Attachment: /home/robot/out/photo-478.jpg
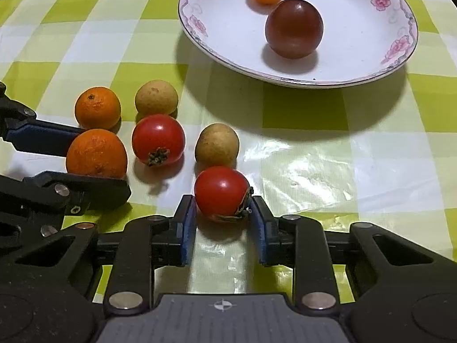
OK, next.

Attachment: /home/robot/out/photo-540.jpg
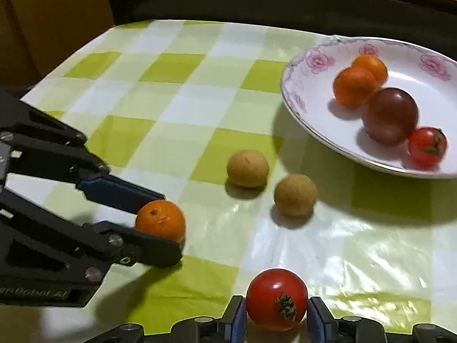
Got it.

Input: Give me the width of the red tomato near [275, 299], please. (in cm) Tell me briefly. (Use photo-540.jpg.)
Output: Around 2.6 cm across.
